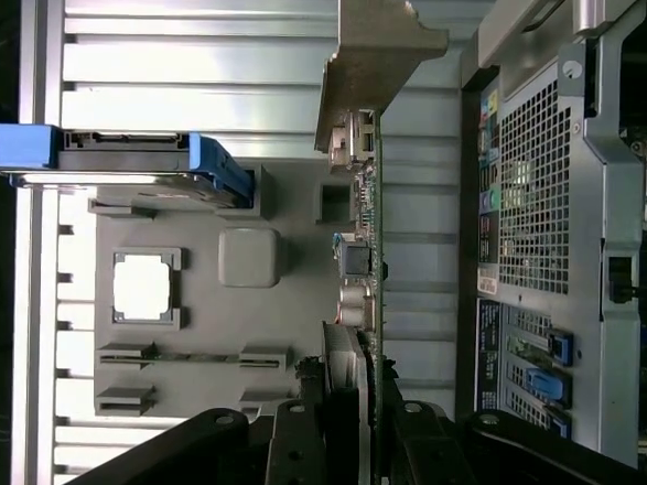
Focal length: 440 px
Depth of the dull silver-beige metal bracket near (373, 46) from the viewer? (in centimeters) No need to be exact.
10 centimetres
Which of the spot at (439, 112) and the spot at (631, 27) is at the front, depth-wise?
the spot at (631, 27)
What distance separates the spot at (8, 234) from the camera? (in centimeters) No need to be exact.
123 centimetres
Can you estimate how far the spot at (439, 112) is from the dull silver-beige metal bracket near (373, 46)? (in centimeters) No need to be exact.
27 centimetres
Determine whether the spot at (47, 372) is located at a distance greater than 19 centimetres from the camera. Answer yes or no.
yes
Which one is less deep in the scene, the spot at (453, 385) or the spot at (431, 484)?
the spot at (431, 484)
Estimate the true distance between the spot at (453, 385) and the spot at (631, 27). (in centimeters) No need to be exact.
26 centimetres
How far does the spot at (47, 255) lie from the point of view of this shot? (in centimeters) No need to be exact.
36 centimetres
